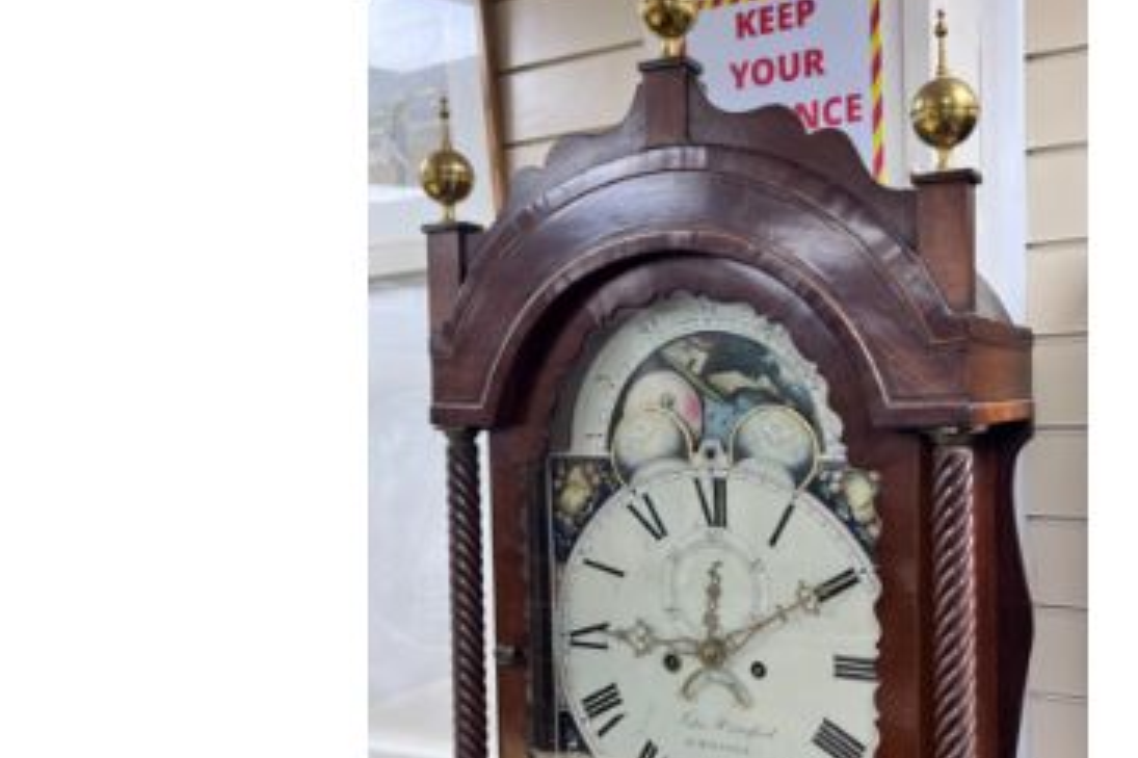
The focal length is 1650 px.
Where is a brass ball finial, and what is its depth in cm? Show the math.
Pixel: (946, 104)
Opposite edges: (940, 10), (943, 170)
Span in the image = √((943 − 940)² + (170 − 10)²) = 160 px
True span ≈ 12.9 cm
Distance = focal length × true span ÷ span in the image = 1650 × 12.9 ÷ 160 = 133.0 cm
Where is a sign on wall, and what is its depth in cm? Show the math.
Pixel: (802, 51)
Opposite edges: (699, 14), (880, 82)
Span in the image = √((880 − 699)² + (82 − 14)²) = 193 px
True span ≈ 21.3 cm
Distance = focal length × true span ÷ span in the image = 1650 × 21.3 ÷ 193 = 182.1 cm
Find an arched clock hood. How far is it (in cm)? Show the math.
Pixel: (749, 229)
Opposite edges: (438, 229), (1024, 329)
Span in the image = √((1024 − 438)² + (329 − 229)²) = 594 px
True span ≈ 49.9 cm
Distance = focal length × true span ÷ span in the image = 1650 × 49.9 ÷ 594 = 138.6 cm
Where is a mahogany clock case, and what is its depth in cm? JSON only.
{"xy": [880, 388], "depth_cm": 133.9}
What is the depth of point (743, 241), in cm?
137.5
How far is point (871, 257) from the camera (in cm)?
134.0
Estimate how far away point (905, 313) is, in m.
1.330
